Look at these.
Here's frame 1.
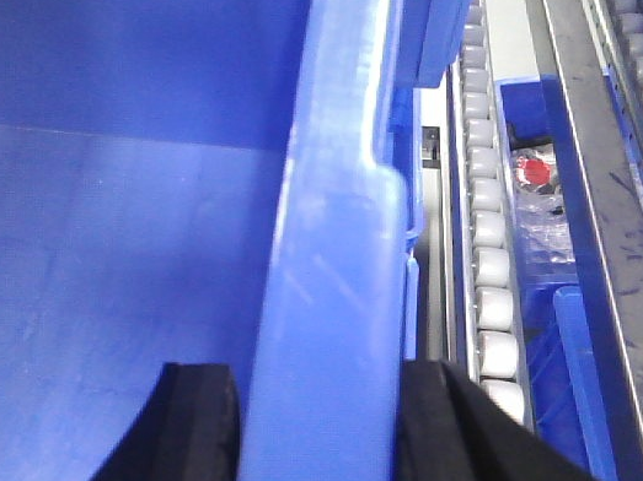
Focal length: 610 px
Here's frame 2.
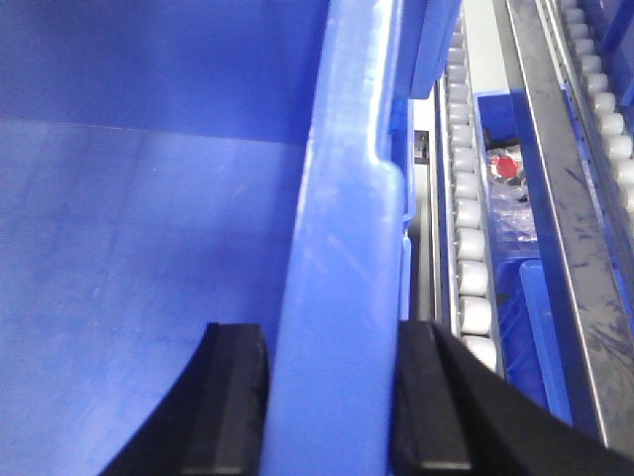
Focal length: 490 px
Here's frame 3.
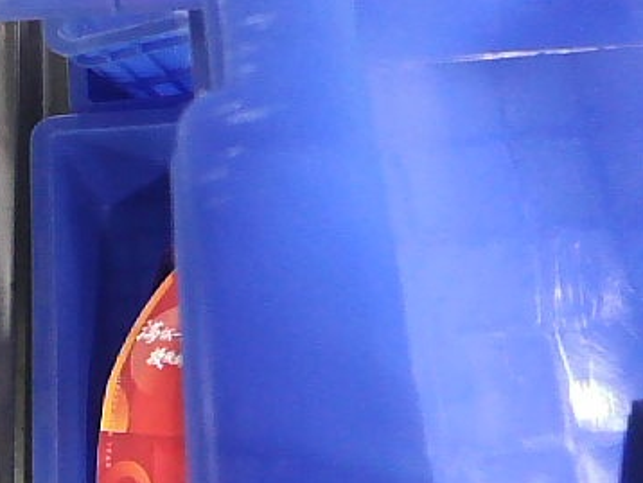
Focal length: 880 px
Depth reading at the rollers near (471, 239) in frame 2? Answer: 46.5 cm
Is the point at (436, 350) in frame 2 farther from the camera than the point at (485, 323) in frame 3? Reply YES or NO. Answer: NO
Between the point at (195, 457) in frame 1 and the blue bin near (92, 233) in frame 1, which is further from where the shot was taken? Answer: the blue bin near (92, 233) in frame 1
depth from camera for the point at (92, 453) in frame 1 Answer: 24.7 cm
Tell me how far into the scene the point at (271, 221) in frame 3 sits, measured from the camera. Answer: 9.9 cm
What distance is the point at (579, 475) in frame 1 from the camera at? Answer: 7.8 cm
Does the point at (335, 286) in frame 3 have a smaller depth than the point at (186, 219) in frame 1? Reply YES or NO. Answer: YES
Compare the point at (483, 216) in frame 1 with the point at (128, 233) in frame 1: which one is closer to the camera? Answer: the point at (128, 233) in frame 1
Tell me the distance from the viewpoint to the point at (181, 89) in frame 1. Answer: 26.8 cm
